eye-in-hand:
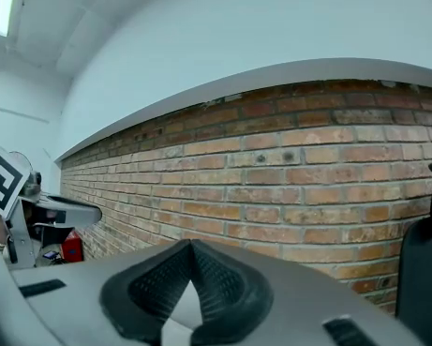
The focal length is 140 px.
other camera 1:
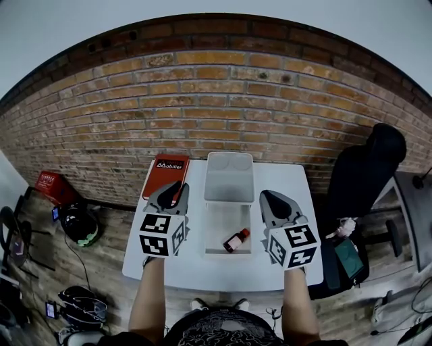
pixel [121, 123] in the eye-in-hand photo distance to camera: 60 centimetres
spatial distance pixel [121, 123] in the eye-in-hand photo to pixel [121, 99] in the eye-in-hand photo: 12 centimetres
